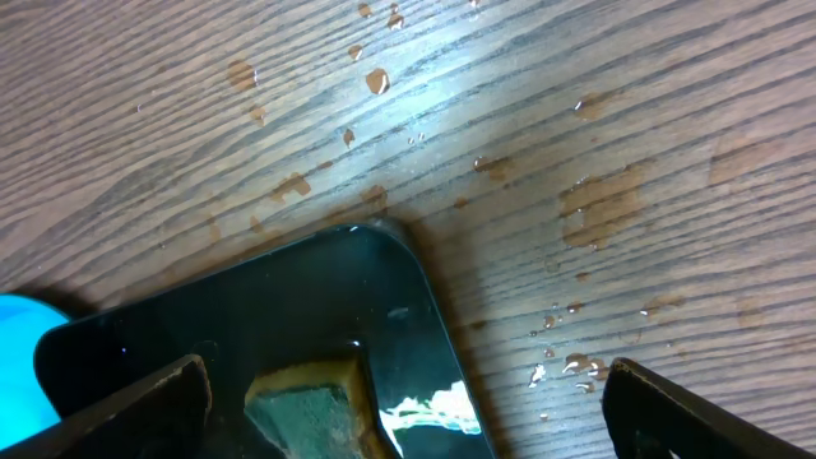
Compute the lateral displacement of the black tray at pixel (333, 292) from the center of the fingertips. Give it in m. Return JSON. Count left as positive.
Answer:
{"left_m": 0.035}
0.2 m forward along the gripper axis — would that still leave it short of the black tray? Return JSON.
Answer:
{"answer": false}
